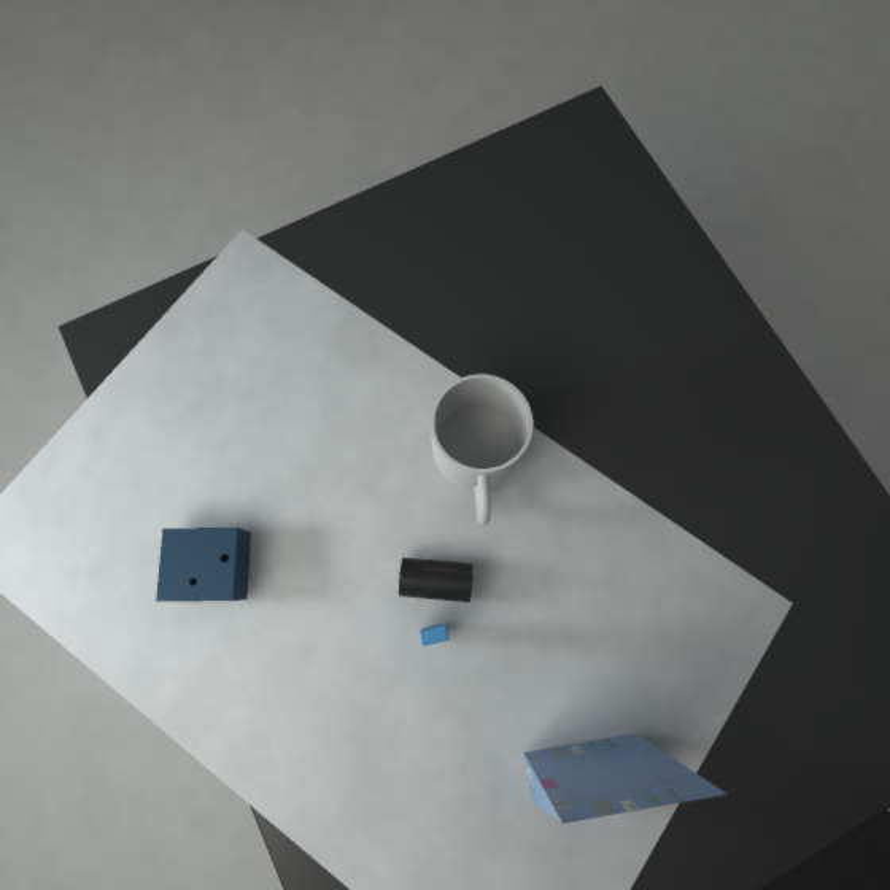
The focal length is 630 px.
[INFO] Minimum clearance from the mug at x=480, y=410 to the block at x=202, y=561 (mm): 177 millimeters
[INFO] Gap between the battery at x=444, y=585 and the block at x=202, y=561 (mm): 133 millimeters
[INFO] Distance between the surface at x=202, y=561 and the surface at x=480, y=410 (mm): 276 millimeters
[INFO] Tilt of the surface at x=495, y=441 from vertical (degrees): 90°
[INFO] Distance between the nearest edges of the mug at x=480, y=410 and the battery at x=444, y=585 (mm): 35 millimeters
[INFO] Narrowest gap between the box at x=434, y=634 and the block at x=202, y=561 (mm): 155 millimeters
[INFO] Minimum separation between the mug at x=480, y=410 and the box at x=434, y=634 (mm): 85 millimeters
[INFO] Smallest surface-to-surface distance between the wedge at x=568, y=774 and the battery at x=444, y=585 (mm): 128 millimeters
